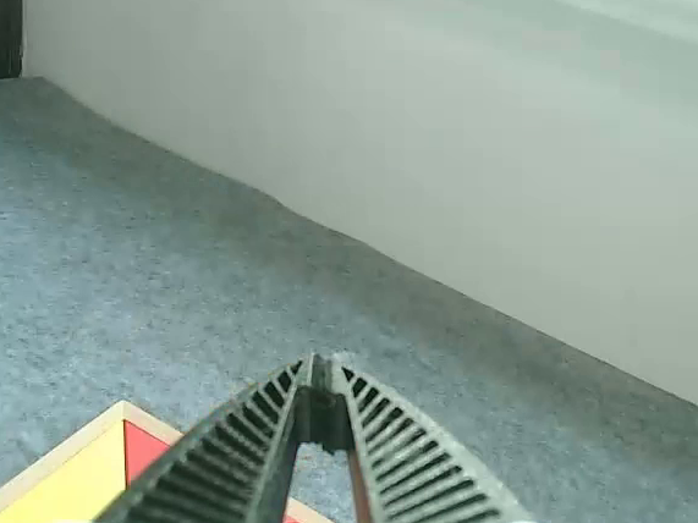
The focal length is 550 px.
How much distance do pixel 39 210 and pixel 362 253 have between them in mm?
257

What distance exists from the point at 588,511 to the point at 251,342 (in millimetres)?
218

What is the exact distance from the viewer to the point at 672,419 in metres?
0.411

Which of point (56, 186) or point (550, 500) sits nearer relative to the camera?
point (550, 500)

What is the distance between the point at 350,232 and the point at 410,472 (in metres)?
0.456

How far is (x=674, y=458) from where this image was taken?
369mm

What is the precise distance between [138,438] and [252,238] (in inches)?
9.24

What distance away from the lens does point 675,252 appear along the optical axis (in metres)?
0.417

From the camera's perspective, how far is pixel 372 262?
493 millimetres

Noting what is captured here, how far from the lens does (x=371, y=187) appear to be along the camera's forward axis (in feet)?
1.697

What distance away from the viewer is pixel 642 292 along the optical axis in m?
0.435

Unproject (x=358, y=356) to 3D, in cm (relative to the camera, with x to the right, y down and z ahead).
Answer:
(0.7, 6.3, 36.7)

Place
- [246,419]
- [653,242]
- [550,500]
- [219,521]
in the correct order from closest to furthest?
1. [219,521]
2. [246,419]
3. [550,500]
4. [653,242]

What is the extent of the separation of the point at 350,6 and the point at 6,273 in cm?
33.7

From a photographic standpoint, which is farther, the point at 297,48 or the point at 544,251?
the point at 297,48

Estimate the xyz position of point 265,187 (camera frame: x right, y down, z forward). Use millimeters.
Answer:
(-86, -76, 571)

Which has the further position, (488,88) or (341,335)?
(488,88)

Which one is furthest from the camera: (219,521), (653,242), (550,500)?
(653,242)

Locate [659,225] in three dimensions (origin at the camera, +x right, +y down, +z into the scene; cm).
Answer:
(23.7, -2.7, 41.7)

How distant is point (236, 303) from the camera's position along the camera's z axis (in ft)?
1.243

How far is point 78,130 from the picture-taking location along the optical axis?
0.552 metres

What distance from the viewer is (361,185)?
0.521 m

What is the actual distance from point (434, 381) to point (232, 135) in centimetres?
34.3
